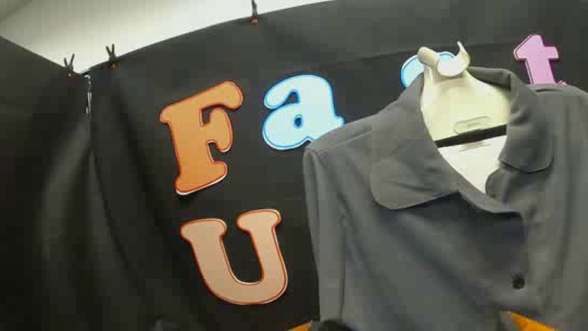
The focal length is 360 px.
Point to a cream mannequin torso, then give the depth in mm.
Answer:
(459, 101), 413 mm

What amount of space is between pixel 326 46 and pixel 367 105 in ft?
0.933

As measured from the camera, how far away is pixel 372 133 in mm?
422

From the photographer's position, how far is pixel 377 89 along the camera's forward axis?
1.097 meters

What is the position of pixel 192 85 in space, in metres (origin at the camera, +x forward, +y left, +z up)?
(1.224, 0.378, 0.320)

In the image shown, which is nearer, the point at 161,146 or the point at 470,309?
the point at 470,309

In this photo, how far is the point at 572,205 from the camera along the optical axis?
32.7 cm

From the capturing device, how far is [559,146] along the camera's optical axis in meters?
0.348

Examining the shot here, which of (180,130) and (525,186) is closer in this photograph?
(525,186)

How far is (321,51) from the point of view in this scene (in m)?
1.156

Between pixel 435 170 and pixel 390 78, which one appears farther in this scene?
pixel 390 78

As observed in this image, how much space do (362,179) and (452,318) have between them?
0.218 metres

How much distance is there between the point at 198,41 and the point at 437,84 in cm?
107.3

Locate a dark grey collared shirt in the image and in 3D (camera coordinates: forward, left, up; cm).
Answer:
[463,254], at (35.5, -18.6, -11.6)

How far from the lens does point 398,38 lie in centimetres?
111.5

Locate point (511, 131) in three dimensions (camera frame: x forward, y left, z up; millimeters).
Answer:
(363, -253, 50)

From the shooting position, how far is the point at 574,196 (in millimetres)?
328

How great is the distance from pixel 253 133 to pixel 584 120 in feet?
3.150

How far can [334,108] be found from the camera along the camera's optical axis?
1.120 m
